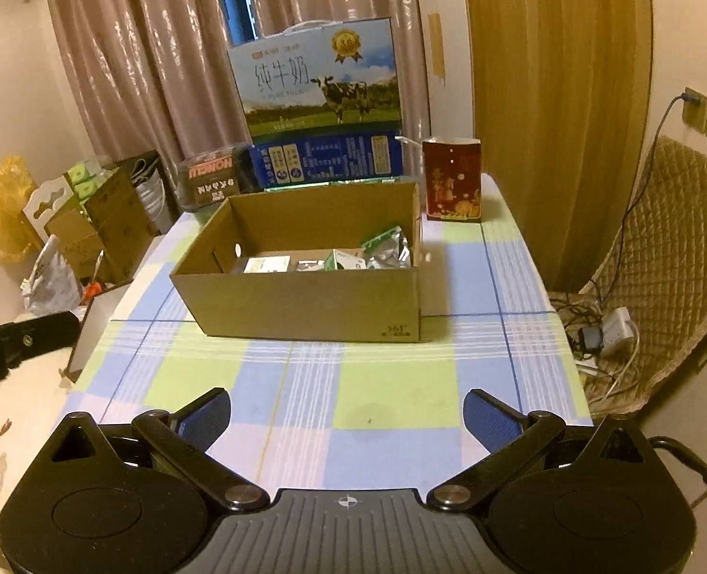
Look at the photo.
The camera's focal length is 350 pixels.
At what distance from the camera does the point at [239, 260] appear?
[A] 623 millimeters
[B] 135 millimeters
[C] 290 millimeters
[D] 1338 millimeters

[A] 623 millimeters

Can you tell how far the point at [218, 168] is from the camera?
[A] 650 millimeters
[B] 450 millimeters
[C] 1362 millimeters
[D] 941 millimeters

[A] 650 millimeters

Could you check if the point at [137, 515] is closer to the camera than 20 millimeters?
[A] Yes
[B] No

[B] No

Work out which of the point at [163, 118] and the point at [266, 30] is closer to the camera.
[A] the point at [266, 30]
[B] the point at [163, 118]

[A] the point at [266, 30]

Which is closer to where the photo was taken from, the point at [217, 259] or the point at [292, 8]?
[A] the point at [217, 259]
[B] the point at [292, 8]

[A] the point at [217, 259]

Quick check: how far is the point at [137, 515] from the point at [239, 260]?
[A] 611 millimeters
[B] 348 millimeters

[A] 611 millimeters

